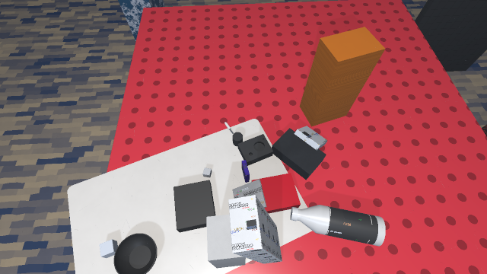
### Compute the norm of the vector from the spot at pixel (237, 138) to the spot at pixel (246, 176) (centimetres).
12.0

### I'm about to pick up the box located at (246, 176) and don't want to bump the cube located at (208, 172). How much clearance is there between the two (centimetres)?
8.0

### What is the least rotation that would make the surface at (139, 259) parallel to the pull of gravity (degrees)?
90

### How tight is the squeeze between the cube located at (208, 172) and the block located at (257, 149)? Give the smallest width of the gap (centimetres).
9.1

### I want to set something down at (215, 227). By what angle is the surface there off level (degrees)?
0

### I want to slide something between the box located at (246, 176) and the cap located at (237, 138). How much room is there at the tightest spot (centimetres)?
6.8

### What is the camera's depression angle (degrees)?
59

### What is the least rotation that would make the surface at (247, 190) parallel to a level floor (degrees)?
29

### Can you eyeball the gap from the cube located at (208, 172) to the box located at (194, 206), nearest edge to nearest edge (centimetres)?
1.9

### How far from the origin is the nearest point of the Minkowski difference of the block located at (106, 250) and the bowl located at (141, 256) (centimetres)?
0.7

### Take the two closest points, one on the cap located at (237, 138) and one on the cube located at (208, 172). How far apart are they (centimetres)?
9.9

